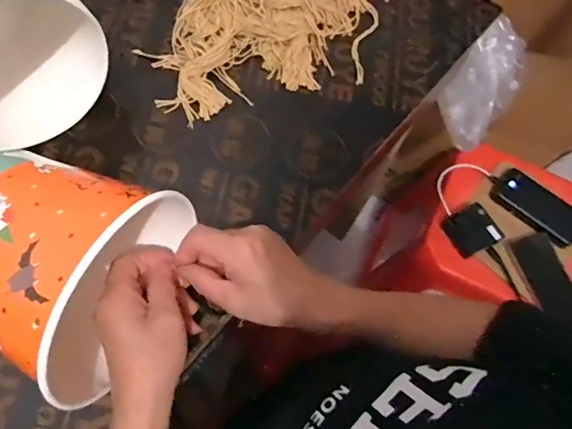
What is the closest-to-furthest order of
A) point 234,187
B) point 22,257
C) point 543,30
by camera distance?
point 22,257 → point 234,187 → point 543,30

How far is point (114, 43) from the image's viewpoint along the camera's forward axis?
507mm

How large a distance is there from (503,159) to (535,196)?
98mm

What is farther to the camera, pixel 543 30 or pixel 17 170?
pixel 543 30

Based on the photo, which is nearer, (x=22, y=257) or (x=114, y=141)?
(x=22, y=257)

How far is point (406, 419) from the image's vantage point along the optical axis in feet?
0.918

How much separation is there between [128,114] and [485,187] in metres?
0.662

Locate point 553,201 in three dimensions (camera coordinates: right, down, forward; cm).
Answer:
(48.3, -2.3, 83.8)

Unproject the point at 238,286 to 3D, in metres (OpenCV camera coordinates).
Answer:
(-0.038, 0.057, 0.349)

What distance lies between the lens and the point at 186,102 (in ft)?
1.571

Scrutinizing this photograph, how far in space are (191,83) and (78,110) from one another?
4.77 inches

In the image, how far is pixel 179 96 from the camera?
0.480 m

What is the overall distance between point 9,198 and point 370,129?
13.99 inches

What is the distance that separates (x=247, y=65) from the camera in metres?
0.508

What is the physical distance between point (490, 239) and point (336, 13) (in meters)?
0.487

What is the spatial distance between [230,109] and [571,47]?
4.117 feet

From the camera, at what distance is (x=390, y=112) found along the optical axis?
19.66 inches

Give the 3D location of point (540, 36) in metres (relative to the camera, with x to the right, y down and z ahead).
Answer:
(0.733, -0.514, 1.331)

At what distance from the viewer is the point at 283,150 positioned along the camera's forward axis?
1.544 ft

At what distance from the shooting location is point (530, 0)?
1.238 meters

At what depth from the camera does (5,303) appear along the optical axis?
0.254 meters

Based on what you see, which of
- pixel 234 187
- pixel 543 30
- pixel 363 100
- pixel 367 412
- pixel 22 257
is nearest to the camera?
pixel 22 257

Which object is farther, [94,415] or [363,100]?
[363,100]
